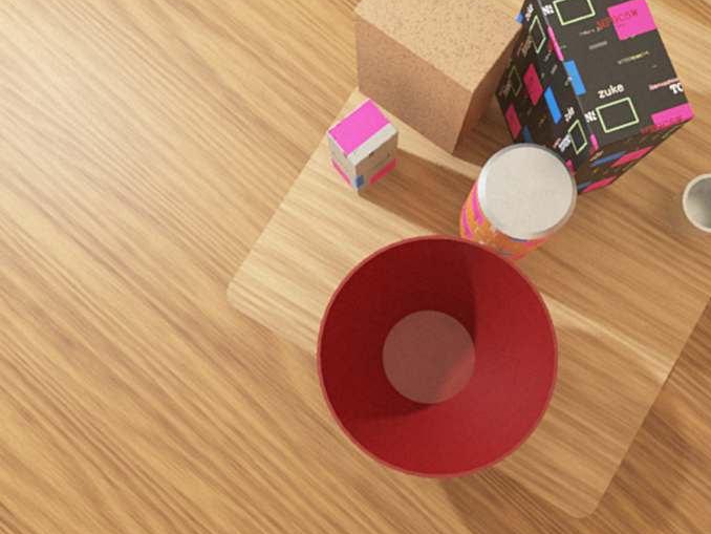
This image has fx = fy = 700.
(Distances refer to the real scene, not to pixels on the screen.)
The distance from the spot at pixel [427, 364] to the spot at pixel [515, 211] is 15.9 cm.
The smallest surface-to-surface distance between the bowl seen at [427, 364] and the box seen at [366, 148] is 6.3 cm.
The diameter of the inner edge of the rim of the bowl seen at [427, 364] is 16.2 cm.
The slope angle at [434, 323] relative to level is 0 deg.
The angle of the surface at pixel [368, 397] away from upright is 31 deg.
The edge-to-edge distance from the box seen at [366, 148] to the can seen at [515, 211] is 6.7 cm.
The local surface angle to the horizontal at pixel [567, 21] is 0 deg.
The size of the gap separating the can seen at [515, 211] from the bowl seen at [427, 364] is 0.6 cm.
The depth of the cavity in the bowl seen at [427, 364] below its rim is 7.9 cm.
